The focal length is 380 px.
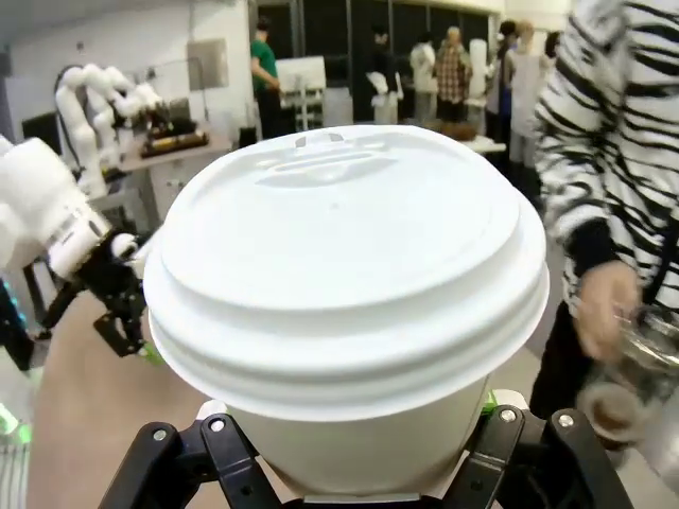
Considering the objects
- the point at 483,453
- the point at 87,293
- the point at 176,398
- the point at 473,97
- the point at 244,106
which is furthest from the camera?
the point at 244,106

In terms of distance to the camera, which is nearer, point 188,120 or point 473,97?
point 188,120

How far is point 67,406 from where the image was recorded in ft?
1.60

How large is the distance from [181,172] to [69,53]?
181.07 inches

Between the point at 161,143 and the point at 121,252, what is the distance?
1816 mm

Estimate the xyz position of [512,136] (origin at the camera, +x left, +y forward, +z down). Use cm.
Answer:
(-138.9, 277.5, -102.1)

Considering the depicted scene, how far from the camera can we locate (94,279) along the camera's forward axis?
401 mm

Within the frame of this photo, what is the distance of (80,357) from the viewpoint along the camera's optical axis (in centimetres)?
58.7

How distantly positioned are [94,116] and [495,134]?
3.18 m

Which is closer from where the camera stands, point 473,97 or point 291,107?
point 473,97

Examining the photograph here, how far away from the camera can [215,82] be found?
17.128 ft

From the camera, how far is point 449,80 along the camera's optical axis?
13.152 ft

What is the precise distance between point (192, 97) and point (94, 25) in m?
2.02

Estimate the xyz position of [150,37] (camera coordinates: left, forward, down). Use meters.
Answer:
(2.790, 4.511, -3.322)

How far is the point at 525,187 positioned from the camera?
9.361ft

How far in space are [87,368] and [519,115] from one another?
3053 mm

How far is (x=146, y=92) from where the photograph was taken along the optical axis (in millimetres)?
1856

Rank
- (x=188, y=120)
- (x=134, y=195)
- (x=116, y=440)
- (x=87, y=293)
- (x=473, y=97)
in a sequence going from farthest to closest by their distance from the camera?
(x=473, y=97)
(x=188, y=120)
(x=134, y=195)
(x=87, y=293)
(x=116, y=440)

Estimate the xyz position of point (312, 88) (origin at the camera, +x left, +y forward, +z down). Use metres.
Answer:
(0.361, 4.736, -2.306)

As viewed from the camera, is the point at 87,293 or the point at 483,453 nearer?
the point at 483,453

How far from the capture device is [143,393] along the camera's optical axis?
52.5 centimetres

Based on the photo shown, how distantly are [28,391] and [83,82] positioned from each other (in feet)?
5.49

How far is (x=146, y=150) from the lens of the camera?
6.236ft
